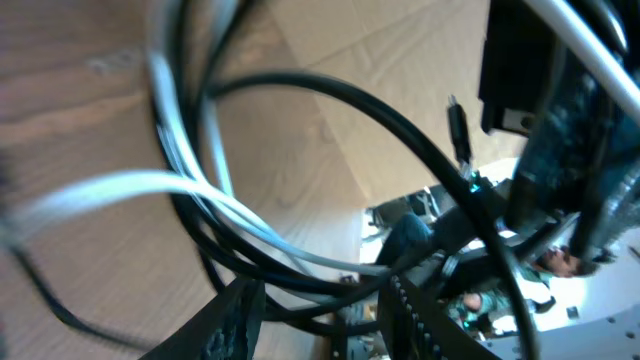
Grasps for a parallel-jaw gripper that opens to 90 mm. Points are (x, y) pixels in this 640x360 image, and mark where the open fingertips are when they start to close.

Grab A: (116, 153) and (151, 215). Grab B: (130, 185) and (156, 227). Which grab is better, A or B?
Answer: A

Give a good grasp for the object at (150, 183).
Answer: [[116, 160], [134, 208]]

